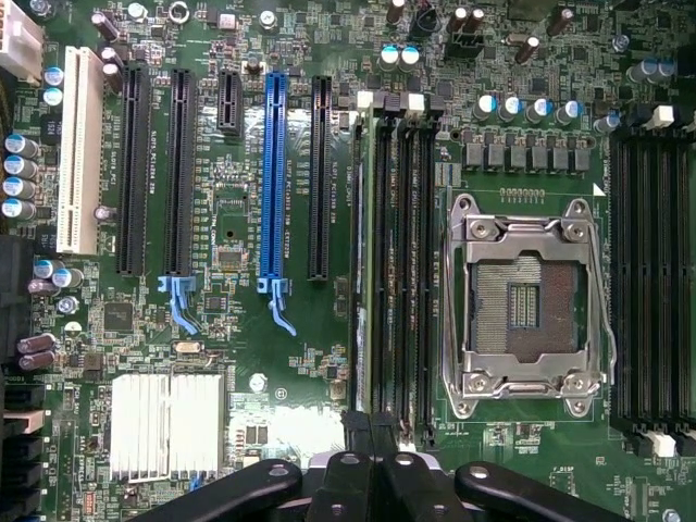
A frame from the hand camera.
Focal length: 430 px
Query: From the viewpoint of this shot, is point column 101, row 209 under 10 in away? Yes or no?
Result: Yes.
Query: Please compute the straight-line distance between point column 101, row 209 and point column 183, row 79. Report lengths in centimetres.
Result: 6.6
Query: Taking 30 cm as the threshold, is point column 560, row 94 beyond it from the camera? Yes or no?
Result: No.
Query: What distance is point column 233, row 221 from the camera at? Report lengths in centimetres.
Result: 19.3
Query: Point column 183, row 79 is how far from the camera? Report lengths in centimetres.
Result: 18.7
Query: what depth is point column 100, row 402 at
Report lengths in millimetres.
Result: 186
